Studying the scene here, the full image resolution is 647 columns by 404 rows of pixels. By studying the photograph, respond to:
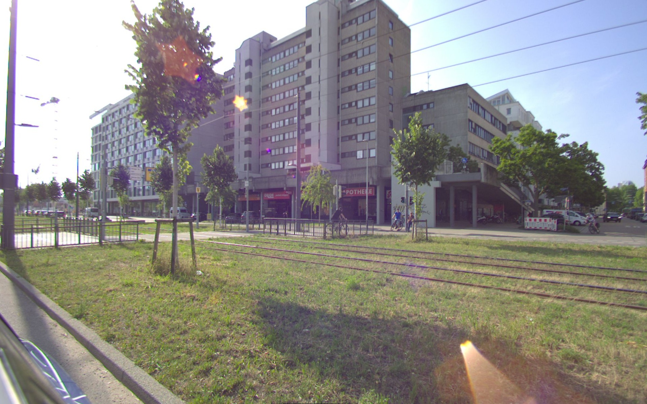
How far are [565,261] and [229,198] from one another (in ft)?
147

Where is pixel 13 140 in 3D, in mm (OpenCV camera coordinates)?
(-11532, -2231, 12715)

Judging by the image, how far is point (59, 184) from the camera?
6036 centimetres

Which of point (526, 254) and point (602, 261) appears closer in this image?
point (602, 261)

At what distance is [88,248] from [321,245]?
9188mm

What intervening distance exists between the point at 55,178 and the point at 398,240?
6628 cm

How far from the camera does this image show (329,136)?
57.8 meters

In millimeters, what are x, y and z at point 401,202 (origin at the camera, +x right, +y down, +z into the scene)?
(9042, 141, 36583)

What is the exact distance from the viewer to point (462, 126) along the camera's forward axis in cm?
5235

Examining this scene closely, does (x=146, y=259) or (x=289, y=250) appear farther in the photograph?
(x=289, y=250)

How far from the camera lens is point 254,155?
2867 inches

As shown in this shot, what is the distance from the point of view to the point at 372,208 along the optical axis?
163 feet

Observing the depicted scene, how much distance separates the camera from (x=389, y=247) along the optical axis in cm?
1375

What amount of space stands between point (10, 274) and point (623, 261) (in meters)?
15.9

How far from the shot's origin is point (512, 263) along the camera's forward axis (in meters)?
9.83

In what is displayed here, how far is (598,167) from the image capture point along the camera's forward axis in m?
57.5

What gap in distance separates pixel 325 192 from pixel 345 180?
228 inches

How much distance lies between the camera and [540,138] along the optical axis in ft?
101

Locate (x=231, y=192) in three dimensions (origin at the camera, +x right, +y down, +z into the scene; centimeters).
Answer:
(-1297, -129, 5025)

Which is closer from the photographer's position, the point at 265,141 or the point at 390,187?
the point at 390,187

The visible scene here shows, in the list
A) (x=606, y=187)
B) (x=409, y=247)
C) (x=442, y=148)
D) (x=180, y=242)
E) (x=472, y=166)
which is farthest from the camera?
(x=606, y=187)

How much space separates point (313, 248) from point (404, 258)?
13.1 feet

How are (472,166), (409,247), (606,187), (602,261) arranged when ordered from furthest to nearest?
(606,187) → (472,166) → (409,247) → (602,261)
